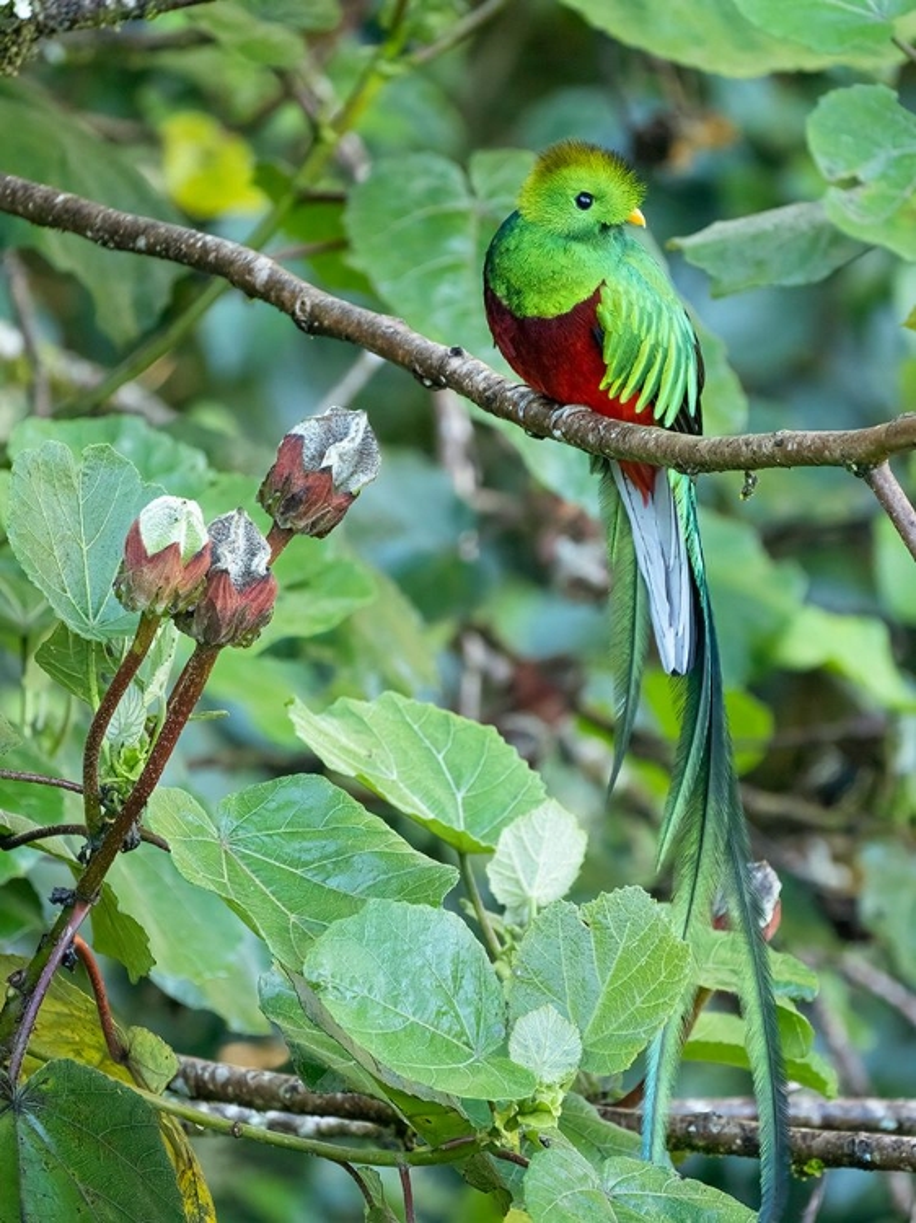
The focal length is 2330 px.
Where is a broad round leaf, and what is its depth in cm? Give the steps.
Position in the image: (427, 765)
Edges: (294, 706), (532, 807)
Apparent span = sqrt((532 - 294)**2 + (807 - 706)**2) = 259 px
Actual span ~ 16.5 cm
Depth = focal length * actual span / apparent span = 2330 * 16.5 / 259 = 148.4 cm
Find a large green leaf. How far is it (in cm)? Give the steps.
Position in the image: (295, 860)
Edges: (155, 827), (452, 886)
Apparent span = sqrt((452 - 155)**2 + (886 - 827)**2) = 303 px
Actual span ~ 17.0 cm
Depth = focal length * actual span / apparent span = 2330 * 17.0 / 303 = 130.7 cm
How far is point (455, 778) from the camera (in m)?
1.48
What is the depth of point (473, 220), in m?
2.13
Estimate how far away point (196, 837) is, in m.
1.28
